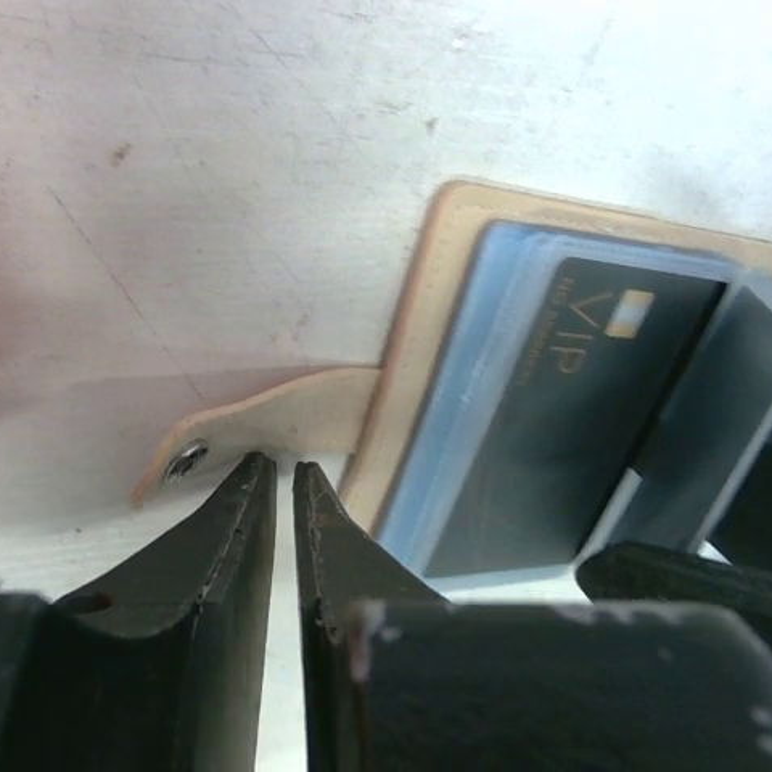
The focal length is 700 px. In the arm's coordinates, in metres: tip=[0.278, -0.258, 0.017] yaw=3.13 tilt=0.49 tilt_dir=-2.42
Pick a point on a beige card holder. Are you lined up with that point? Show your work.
Beige card holder: at (346, 410)
Going straight down, the gripper lands at: (274, 458)
Offset right in the picture ≈ 0.017 m
Offset up in the picture ≈ 0.009 m
Picture right, in the arm's axes = (cos(yaw), sin(yaw)) = (cos(3.13), sin(3.13)) = (-1.000, 0.012)
Picture up, in the arm's axes = (-sin(yaw), cos(yaw)) = (-0.012, -1.000)
Move = offset right × picture right + offset up × picture up = 0.017 × (-1.000, 0.012) + 0.009 × (-0.012, -1.000) = (-0.017, -0.009) m
Target = tip + move = (0.278, -0.258) + (-0.017, -0.009) = (0.261, -0.267) m
Distance to move = √((-0.017)² + (-0.009)²) = 0.019 m
Lined up (within 0.02 m)? 0.019 < 0.02, so yes
